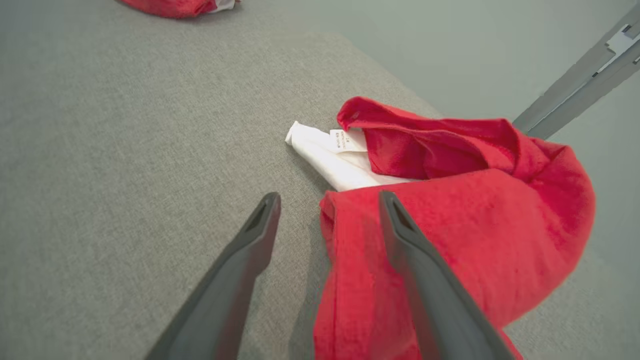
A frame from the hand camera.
From this vantage point, how far off is pixel [444, 233] in cm? Number only.
=> 11.4
Is the distance from the camera to pixel [211, 52] smaller than the distance from the camera to pixel [427, 70]? Yes or no?
=> Yes
Please estimate how far pixel [499, 26] lies from pixel [445, 233]. Use cm. Number only.
=> 54.6
checking depth order, pixel [445, 233] or pixel [543, 167] nearer the camera?
=> pixel [445, 233]
Estimate the camera's range to pixel [95, 242]. Use cm. Number only.
=> 14.9
At what distance from the camera does pixel [499, 26] appear in cm? Number only.
=> 45.5
